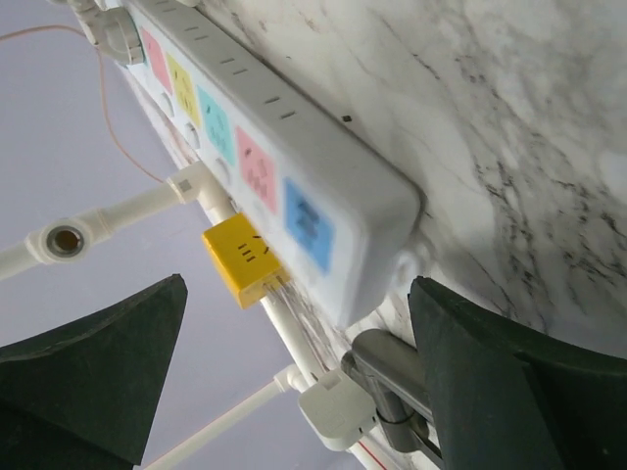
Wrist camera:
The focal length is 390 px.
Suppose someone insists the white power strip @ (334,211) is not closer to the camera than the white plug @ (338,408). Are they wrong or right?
wrong

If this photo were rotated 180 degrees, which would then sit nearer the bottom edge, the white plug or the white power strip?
the white power strip

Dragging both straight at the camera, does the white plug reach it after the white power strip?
yes

